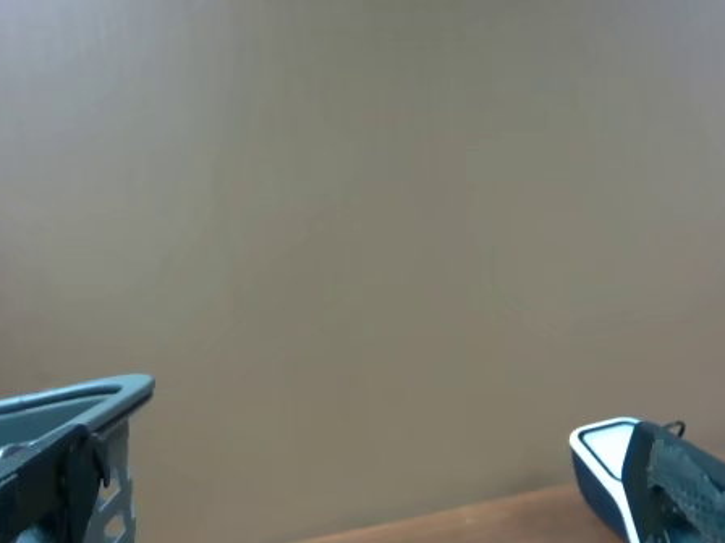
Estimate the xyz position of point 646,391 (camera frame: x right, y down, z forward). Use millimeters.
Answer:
(361, 153, 663)

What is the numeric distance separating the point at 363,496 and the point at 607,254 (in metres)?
0.43

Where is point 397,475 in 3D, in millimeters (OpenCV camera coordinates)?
(44, 257, 661)

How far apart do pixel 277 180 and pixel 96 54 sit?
0.875 feet

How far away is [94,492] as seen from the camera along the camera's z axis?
97 mm

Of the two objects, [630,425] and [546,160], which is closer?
[630,425]

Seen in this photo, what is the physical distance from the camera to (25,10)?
623 mm

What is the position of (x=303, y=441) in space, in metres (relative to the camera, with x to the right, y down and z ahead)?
(-0.073, 0.213, 0.656)

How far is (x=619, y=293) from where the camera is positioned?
658 mm

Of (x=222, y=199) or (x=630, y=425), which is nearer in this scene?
(x=630, y=425)

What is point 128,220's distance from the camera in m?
0.64

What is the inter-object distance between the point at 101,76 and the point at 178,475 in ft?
1.64

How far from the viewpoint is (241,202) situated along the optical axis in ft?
2.10

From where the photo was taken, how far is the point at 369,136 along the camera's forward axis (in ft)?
2.11

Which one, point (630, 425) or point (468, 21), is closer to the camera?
point (630, 425)

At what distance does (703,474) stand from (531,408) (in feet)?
2.06

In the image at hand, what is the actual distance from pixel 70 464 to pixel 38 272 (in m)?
0.65

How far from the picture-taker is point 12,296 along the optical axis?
63.3cm

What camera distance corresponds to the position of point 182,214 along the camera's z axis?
0.64 meters

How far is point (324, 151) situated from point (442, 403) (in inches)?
13.62

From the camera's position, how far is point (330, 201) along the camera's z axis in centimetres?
64.4
